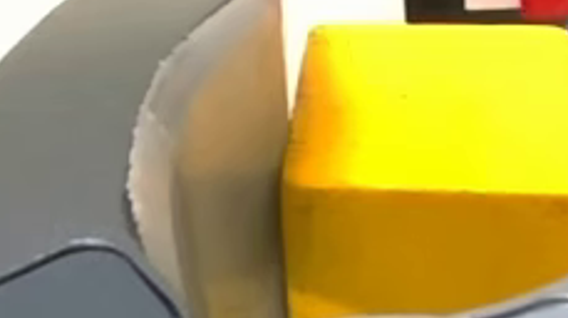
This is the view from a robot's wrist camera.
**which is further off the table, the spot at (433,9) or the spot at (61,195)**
the spot at (61,195)

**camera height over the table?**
26 cm

